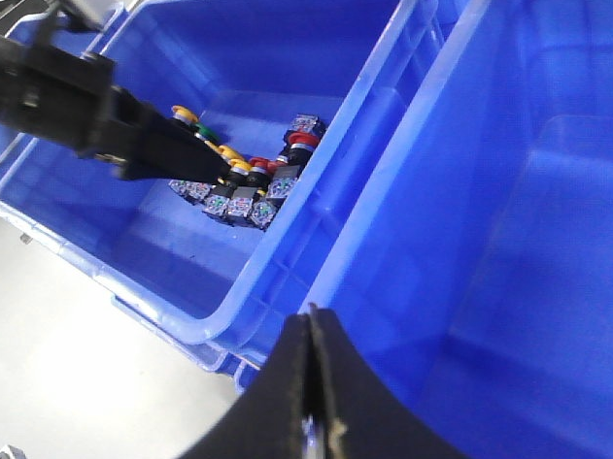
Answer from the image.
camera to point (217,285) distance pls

52.3 cm

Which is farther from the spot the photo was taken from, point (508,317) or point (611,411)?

point (508,317)

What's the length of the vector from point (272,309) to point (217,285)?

22.9 cm

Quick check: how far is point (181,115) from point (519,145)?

42.2 cm

